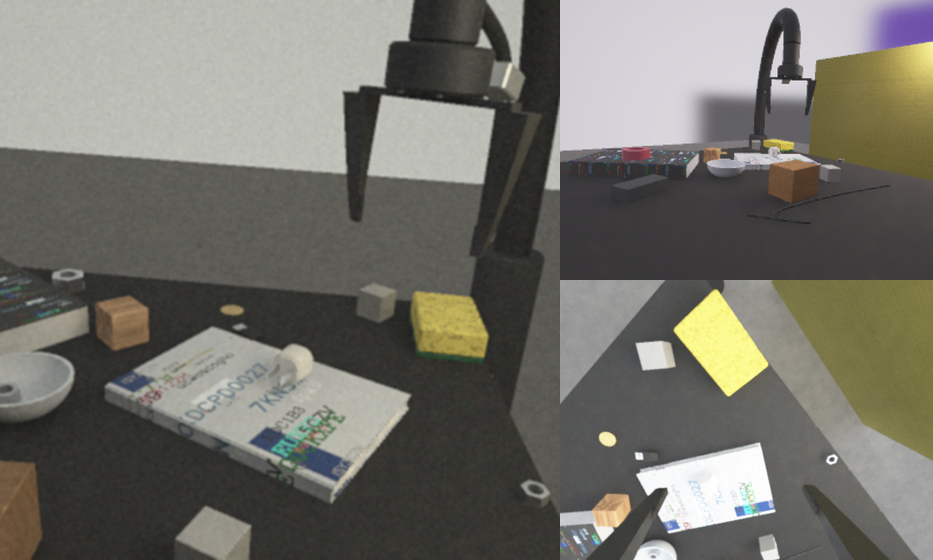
Camera distance of the nut at column 832, row 459, in centimeters? A rough figure will do.
Answer:
29 cm.
How much more distant from the viewpoint is the coin at column 607, row 438 than the block at column 656, row 355, in centimeters? A rough figure will do.
Answer:
6 cm.
Tell me the distance from the camera to the USB stick at column 648, row 456. Give it in centimeters. A rough figure will do.
Answer:
26 cm.
Is the sponge at column 720, row 343 nearer to the point the photo was taken from than the cube at column 768, row 548? Return a boolean.
Answer:
True
Does the spot at pixel column 610, row 408 lie farther from the camera than the spot at pixel column 921, row 426? Return a boolean.
Answer:
False
At what distance from the camera does the book at column 733, row 490 appear, in centimeters? A rough figure will do.
Answer:
29 cm.
Find the distance between the spot at pixel column 852, row 413 and the camera. Give it in centimeters. A rough figure will do.
Answer:
102 cm.
